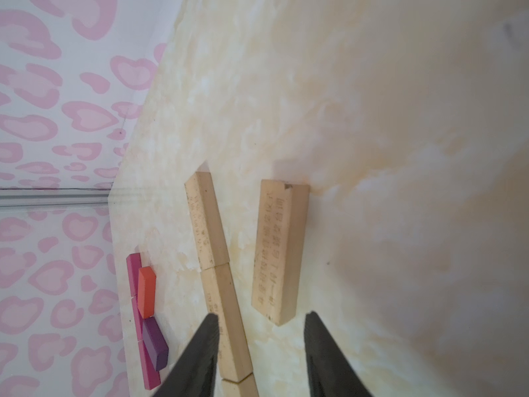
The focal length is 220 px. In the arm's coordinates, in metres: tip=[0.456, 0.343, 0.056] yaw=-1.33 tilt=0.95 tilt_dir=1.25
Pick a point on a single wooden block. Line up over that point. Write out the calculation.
Single wooden block: pixel (280, 250)
Spot straight below the gripper: (316, 297)
Gap right in the image ≈ -0.013 m
Gap up in the image ≈ 0.024 m
Image right, in the arm's axes = (cos(yaw), sin(yaw)) = (cos(-1.33), sin(-1.33)) = (0.238, -0.971)
Image up, in the arm's axes = (-sin(yaw), cos(yaw)) = (0.971, 0.238)
Move = gap right · image right + gap up · image up = -0.013 · (0.238, -0.971) + 0.024 · (0.971, 0.238) = (0.020, 0.018) m
Target = tip + move = (0.456, 0.343) + (0.020, 0.018) = (0.476, 0.361) m
Distance to move = √(0.020² + 0.018²) = 0.027 m
Lined up before the move (within 0.02 m)? 0.027 ≥ 0.02, so no
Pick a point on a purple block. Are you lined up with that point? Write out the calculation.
Purple block: pixel (155, 346)
Spot straight below the gripper: (316, 297)
Gap right in the image ≈ -0.229 m
Gap up in the image ≈ -0.130 m
Image right, in the arm's axes = (cos(yaw), sin(yaw)) = (cos(-1.33), sin(-1.33)) = (0.238, -0.971)
Image up, in the arm's axes = (-sin(yaw), cos(yaw)) = (0.971, 0.238)
Move = gap right · image right + gap up · image up = -0.229 · (0.238, -0.971) + (-0.130) · (0.971, 0.238) = (-0.181, 0.191) m
Target = tip + move = (0.456, 0.343) + (-0.181, 0.191) = (0.275, 0.534) m
Distance to move = √((-0.181)² + 0.191²) = 0.263 m
Lined up (within 0.02 m)? 0.263 ≥ 0.02, so no
